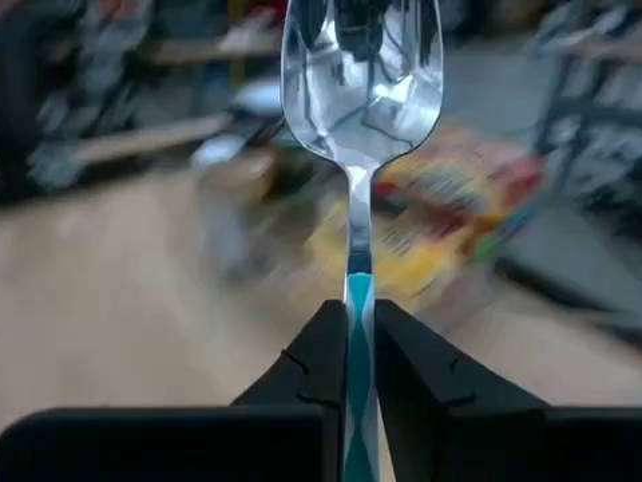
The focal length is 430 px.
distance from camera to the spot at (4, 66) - 0.247 m
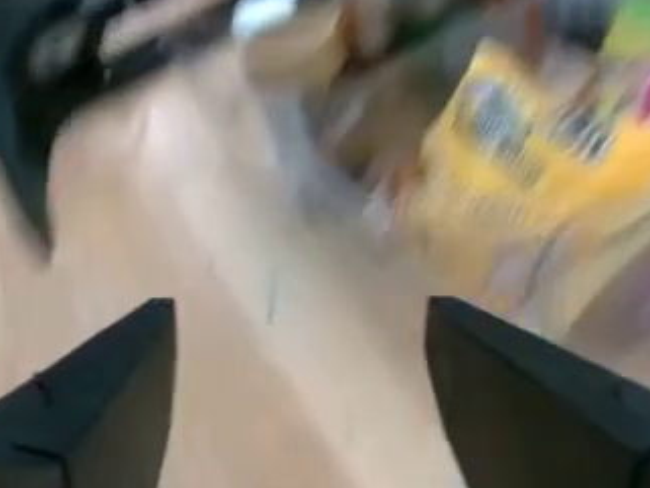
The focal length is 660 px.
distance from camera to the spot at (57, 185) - 0.537 m
